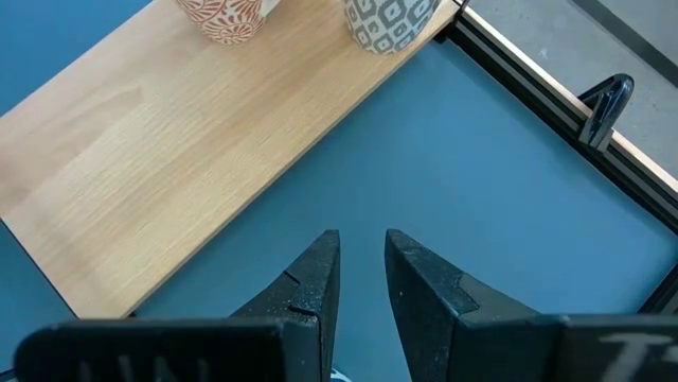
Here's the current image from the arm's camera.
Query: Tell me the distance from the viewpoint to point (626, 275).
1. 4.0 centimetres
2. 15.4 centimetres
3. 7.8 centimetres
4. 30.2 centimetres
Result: 4
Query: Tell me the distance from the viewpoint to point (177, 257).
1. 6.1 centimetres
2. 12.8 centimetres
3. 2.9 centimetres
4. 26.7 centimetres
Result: 4
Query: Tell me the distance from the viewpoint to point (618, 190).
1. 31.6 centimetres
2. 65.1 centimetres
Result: 1
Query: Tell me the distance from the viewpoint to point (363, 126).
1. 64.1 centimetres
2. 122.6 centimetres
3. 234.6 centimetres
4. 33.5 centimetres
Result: 4
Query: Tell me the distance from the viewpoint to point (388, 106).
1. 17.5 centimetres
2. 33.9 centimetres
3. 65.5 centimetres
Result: 2
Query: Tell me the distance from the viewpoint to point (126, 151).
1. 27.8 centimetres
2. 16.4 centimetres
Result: 1
